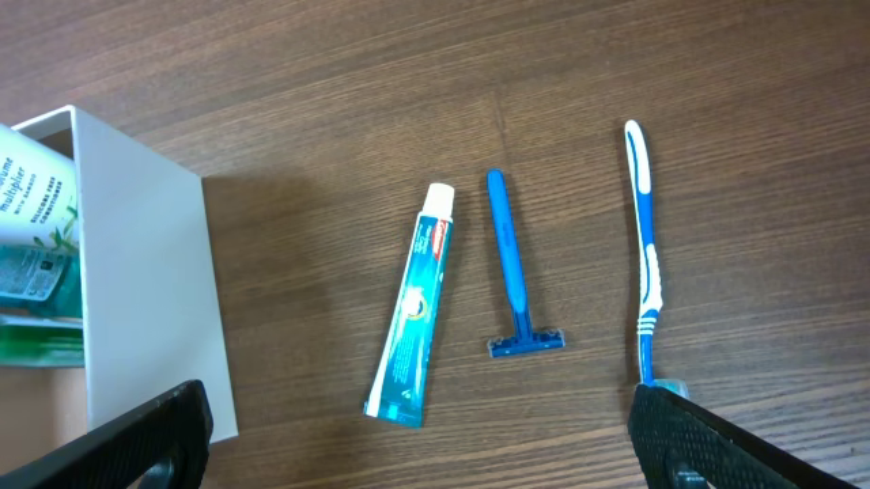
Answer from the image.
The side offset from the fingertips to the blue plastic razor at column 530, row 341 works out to 5.5 cm right.
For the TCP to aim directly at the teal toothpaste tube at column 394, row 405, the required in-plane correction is 2.2 cm left and 12.1 cm down.
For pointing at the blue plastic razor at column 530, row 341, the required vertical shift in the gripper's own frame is down.
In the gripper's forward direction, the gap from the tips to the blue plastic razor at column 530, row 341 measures 13.1 cm.
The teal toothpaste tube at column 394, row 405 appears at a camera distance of 25.7 cm.
